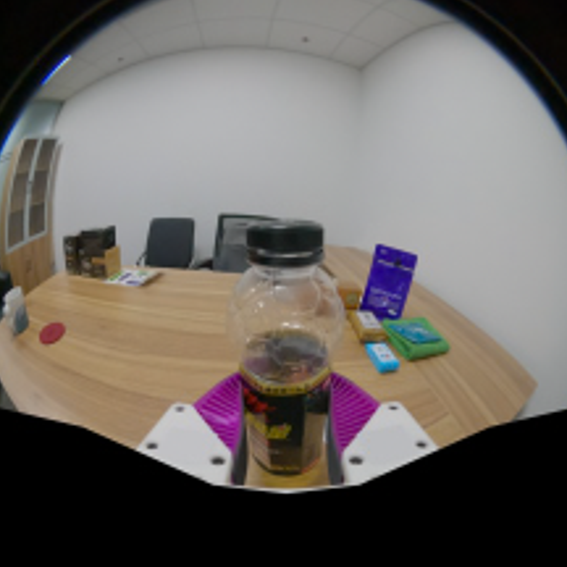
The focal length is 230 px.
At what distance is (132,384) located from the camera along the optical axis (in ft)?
0.880

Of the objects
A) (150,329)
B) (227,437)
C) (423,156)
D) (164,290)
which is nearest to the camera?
(227,437)

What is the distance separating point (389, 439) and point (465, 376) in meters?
0.489

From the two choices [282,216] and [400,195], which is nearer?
[400,195]

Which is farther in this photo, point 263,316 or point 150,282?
point 150,282

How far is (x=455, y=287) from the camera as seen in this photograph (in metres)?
0.802

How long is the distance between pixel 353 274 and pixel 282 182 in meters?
1.080

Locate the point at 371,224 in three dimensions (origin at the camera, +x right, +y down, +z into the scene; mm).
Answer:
(620, -419, 1504)

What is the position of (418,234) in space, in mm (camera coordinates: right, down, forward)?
(719, -261, 1051)

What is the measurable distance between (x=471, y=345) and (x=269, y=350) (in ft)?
2.282

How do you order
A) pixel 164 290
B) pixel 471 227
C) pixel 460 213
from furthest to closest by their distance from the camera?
pixel 460 213, pixel 471 227, pixel 164 290

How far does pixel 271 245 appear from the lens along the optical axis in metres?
0.092

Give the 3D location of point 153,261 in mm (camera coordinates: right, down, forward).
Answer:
(-948, -164, 1477)

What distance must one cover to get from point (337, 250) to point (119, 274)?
1.241m

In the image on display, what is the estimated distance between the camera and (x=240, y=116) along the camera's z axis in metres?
1.441

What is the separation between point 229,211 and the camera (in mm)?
1720

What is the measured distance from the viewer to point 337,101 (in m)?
1.451

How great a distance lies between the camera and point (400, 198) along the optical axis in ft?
3.880

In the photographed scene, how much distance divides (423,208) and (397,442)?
1244 mm

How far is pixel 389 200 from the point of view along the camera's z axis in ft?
4.216

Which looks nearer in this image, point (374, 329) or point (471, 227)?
point (374, 329)

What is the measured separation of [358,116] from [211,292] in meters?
1.933

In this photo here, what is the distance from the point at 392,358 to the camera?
15.56 inches
